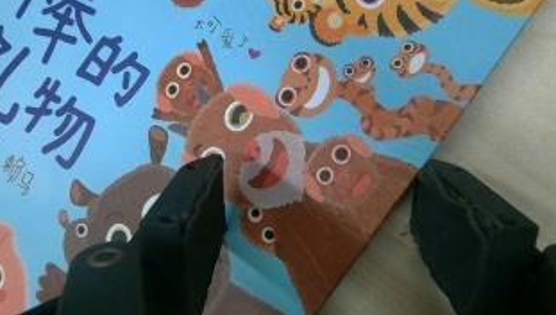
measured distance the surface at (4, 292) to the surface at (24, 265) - 12 millimetres
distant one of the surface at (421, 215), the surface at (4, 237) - the surface at (4, 237)
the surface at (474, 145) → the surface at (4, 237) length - 159 millimetres
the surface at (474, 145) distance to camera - 108 millimetres
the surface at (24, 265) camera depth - 135 millimetres
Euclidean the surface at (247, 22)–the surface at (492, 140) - 78 millimetres
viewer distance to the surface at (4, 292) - 136 millimetres
